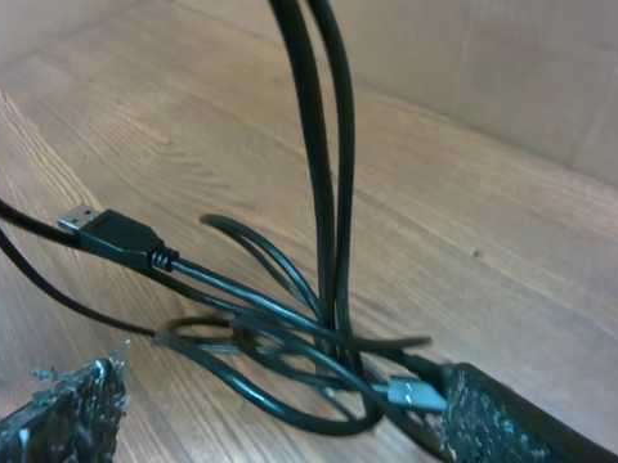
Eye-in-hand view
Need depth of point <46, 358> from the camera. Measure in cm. 36.9 cm
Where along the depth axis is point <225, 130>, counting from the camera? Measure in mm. 554 mm
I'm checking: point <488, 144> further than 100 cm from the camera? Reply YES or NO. NO
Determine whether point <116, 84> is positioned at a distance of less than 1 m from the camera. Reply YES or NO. YES
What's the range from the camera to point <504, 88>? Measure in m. 0.447 m
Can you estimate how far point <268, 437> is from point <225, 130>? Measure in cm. 38.7 cm
